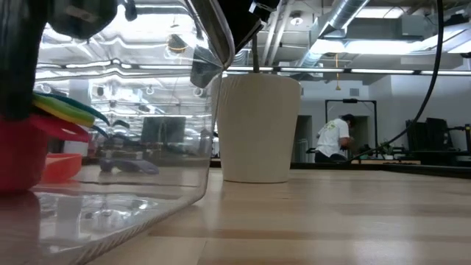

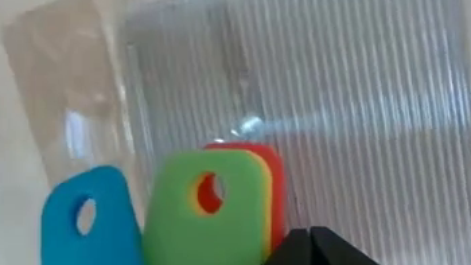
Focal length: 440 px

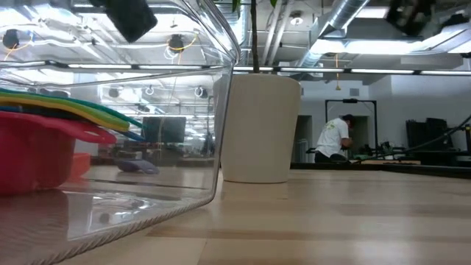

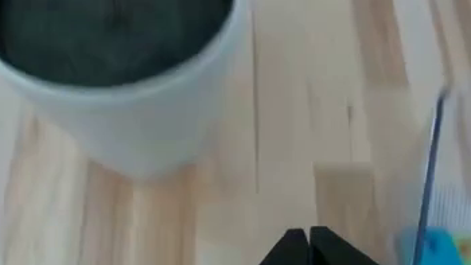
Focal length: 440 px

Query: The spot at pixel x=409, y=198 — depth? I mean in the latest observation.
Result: 31.6 centimeters
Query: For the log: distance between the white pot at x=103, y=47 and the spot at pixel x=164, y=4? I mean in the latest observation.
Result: 4.1 centimeters
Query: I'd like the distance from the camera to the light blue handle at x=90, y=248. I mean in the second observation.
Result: 10.6 centimeters
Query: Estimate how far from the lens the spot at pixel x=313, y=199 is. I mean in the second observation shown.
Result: 15.2 centimeters
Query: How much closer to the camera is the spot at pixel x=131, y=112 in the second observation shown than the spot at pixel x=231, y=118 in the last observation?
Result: 17.0 centimeters
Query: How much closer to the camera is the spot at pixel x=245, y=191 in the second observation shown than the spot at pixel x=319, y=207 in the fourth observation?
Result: 21.2 centimeters
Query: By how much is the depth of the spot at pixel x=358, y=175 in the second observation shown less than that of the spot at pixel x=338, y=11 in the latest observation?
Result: 25.3 centimeters
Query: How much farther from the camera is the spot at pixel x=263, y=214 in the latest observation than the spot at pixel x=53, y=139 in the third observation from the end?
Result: 12.3 centimeters
